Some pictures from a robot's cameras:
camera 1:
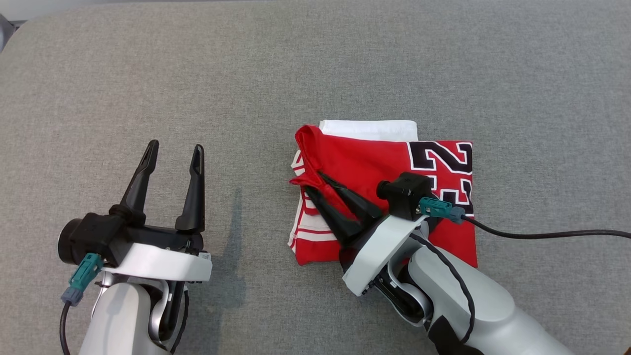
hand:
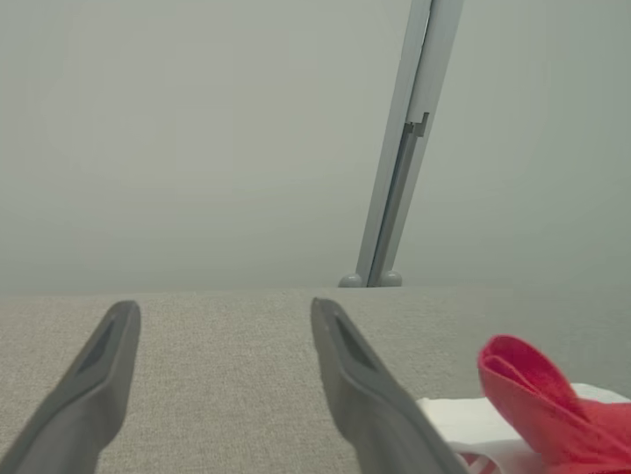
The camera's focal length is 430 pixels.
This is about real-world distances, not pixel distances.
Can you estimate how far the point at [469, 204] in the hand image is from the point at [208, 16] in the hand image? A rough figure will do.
502 mm.
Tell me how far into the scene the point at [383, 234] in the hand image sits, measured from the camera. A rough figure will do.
759 mm.
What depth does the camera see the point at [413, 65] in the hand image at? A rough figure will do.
666 mm.
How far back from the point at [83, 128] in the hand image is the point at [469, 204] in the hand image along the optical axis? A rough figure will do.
247 mm.
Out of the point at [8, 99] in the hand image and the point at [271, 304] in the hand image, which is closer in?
The point at [271, 304] in the hand image.
